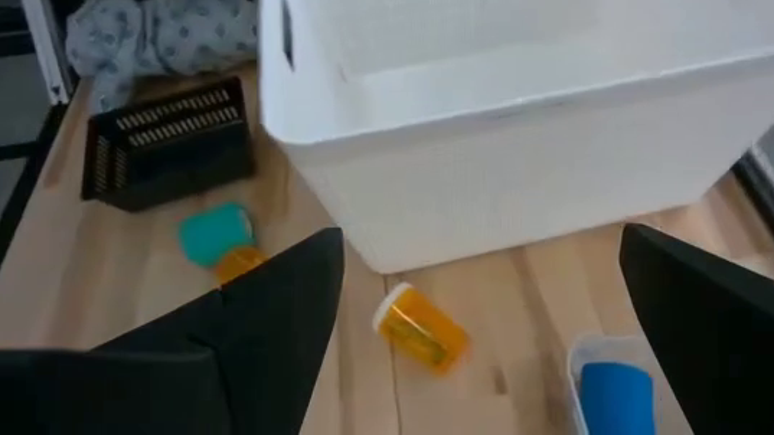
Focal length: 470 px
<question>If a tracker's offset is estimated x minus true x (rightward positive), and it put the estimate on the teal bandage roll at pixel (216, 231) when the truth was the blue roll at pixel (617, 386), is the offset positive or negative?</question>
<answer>Negative</answer>
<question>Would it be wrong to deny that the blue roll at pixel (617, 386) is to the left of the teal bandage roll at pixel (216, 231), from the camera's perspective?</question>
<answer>No</answer>
